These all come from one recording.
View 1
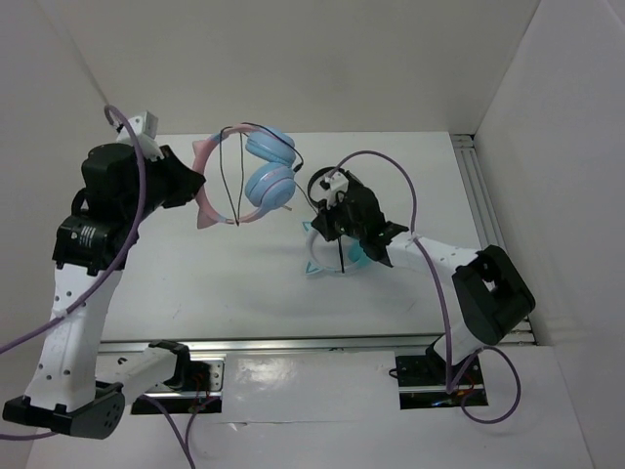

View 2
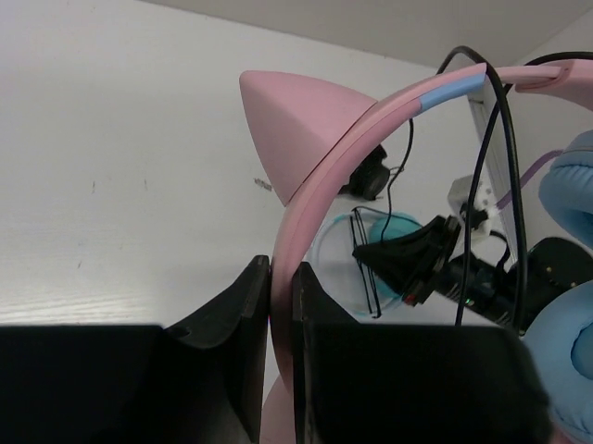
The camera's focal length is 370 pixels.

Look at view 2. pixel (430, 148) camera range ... 766 millimetres
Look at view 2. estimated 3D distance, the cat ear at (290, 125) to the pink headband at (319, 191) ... 24 millimetres
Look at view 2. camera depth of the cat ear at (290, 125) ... 121 millimetres
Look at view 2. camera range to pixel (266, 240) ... 553 millimetres
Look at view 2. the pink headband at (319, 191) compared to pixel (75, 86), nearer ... the pink headband at (319, 191)
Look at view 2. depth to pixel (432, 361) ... 32 millimetres
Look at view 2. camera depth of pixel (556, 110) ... 782 millimetres
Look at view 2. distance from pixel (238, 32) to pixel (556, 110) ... 689 millimetres
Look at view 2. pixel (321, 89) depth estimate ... 126 millimetres
